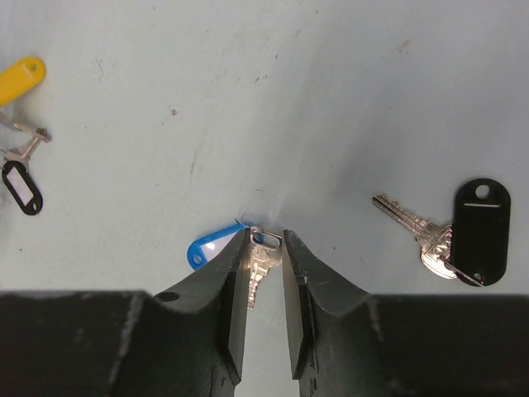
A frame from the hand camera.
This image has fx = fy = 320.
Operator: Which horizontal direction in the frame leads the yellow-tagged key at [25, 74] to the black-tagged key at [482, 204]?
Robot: right
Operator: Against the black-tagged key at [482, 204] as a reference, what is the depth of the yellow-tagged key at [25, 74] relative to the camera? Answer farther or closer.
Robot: farther
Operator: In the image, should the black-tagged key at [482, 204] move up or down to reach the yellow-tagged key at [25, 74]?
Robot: up
